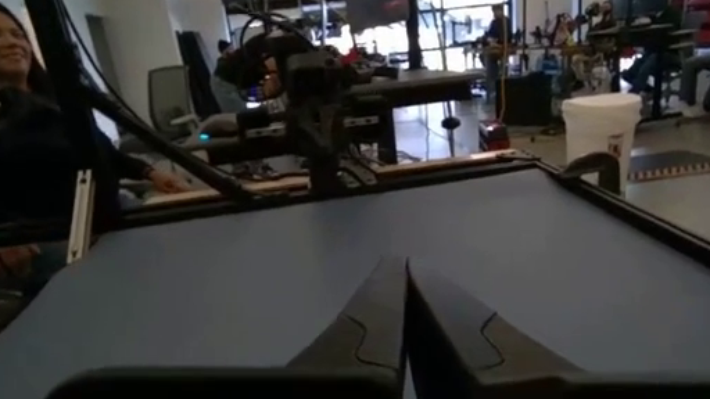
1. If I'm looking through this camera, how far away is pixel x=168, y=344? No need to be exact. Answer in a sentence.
The depth of pixel x=168, y=344 is 417 millimetres.
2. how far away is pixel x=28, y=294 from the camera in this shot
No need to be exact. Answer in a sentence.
In camera coordinates, pixel x=28, y=294 has a depth of 568 millimetres.
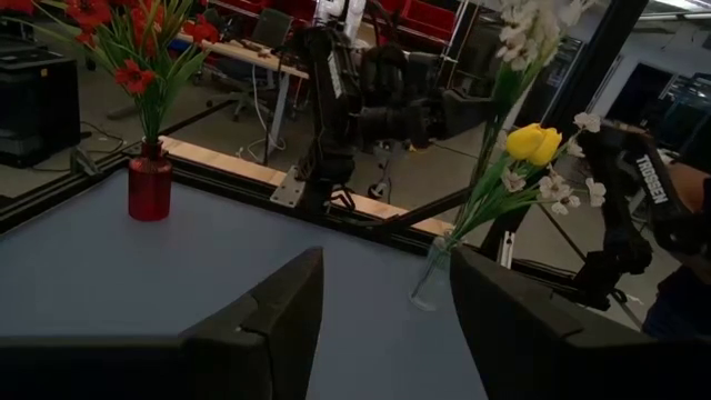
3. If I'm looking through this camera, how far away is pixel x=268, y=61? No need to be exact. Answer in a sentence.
The depth of pixel x=268, y=61 is 2608 millimetres.
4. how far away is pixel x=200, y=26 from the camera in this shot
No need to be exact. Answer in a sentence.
In camera coordinates, pixel x=200, y=26 has a depth of 429 millimetres.
